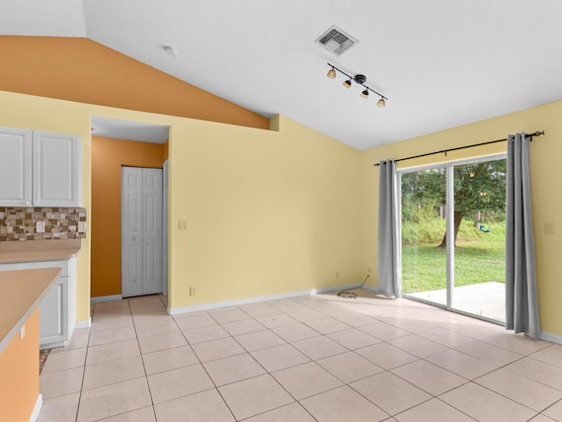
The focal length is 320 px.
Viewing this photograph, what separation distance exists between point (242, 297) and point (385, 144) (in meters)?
3.38

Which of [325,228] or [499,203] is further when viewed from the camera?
[325,228]

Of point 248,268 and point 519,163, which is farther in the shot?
point 248,268

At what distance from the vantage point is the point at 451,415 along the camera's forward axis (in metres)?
2.09

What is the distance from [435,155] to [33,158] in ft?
16.0

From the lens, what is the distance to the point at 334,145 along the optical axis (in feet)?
18.2

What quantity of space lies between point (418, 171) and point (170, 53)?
12.7 feet

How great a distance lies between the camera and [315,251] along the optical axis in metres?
5.35

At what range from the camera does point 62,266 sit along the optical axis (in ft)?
10.1

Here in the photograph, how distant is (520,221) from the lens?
11.2 feet

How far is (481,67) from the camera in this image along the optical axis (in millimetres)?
3065

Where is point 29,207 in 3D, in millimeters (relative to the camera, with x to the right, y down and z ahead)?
(-2623, -41, 3358)

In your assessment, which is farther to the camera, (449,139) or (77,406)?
(449,139)

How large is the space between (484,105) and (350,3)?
2.06 metres

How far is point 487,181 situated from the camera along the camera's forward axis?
4010 mm

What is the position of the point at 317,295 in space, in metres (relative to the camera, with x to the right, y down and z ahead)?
(0.60, 1.38, 5.26)

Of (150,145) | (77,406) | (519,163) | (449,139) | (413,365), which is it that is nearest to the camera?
(77,406)

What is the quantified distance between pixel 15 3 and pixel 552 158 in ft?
19.1

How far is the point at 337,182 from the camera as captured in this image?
5.57m

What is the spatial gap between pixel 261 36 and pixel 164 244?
3.43 metres

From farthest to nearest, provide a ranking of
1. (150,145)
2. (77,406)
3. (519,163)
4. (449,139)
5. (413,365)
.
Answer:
(150,145)
(449,139)
(519,163)
(413,365)
(77,406)

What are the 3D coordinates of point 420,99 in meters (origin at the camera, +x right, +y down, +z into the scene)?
(1.68, -1.34, 3.83)

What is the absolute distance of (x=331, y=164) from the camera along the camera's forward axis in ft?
18.1
